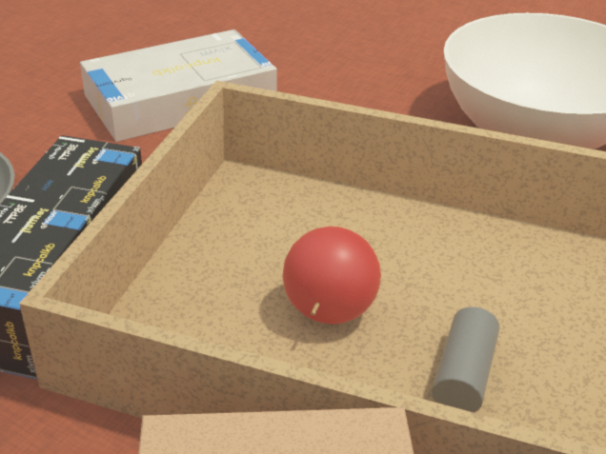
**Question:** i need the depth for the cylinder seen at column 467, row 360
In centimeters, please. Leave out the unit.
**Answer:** 54.9

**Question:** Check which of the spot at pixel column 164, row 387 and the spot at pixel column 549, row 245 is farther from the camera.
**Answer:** spot at pixel column 549, row 245

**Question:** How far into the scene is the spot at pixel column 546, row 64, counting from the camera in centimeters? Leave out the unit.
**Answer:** 87.9

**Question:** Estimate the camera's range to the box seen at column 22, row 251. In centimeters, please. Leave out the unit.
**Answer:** 57.7

